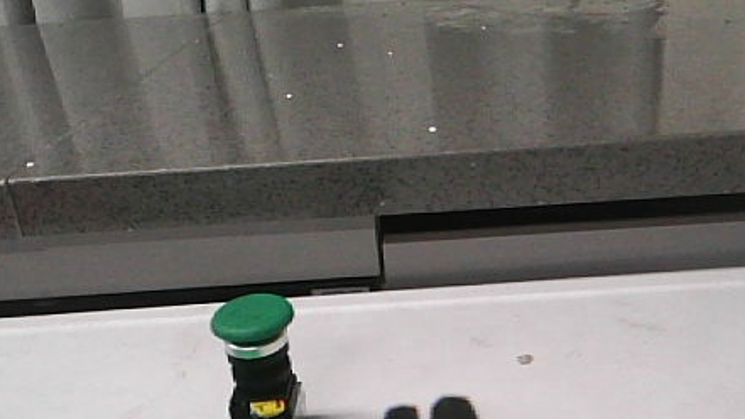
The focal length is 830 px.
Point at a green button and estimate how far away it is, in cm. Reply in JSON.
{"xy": [250, 320], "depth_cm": 38.7}
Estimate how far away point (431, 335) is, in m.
0.512
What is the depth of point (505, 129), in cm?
55.5
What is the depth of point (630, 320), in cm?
51.1
